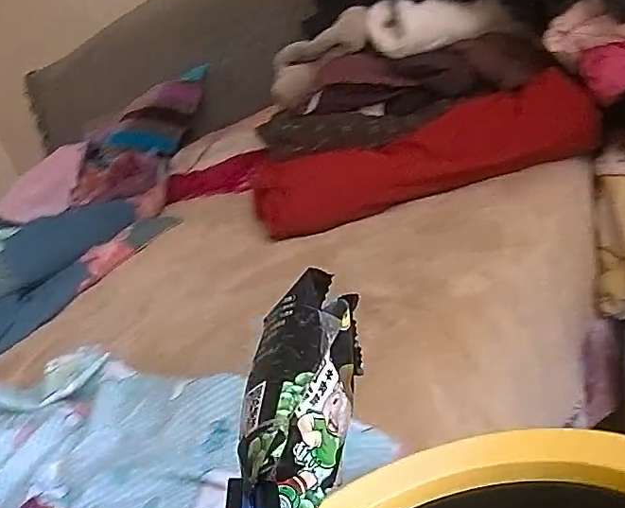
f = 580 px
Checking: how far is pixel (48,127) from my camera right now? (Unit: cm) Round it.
225 centimeters
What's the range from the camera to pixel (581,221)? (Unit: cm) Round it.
71 centimeters
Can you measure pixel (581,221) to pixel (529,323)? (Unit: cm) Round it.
24 centimeters
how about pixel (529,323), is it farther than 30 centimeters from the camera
yes
